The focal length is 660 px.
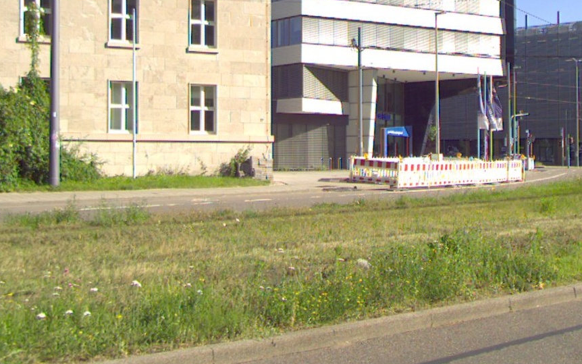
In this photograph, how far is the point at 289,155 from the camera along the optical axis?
55.1 m

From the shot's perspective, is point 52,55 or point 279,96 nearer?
point 52,55

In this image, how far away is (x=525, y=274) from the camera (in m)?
7.04

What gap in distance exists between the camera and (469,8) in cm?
5906

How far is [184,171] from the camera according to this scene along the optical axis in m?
27.4

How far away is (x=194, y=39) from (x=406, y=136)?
32.6 m

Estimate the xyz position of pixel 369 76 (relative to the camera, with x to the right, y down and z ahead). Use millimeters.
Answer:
(6641, -8539, 55683)

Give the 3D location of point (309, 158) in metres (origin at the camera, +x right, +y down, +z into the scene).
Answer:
(1.54, -1.94, 56.02)

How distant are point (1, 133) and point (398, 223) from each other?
44.8 ft

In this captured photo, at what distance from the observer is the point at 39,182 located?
21249 millimetres

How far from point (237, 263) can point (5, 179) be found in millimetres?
15368

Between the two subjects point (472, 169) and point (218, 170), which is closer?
point (218, 170)

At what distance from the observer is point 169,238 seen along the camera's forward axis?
936 cm

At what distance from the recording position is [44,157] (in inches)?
861

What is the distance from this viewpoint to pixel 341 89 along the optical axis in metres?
56.4

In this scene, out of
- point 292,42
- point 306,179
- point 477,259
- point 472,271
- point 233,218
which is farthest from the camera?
point 292,42

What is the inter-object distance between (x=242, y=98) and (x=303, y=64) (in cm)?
2532

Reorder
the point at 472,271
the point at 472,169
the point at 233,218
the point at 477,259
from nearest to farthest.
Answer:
the point at 472,271
the point at 477,259
the point at 233,218
the point at 472,169

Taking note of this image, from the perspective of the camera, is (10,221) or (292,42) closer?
(10,221)

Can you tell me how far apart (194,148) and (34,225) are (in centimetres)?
1582

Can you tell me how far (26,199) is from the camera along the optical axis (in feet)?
58.9

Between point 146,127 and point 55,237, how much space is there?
58.5ft

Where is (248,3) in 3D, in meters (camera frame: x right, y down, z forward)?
(-1.85, -7.42, 28.21)
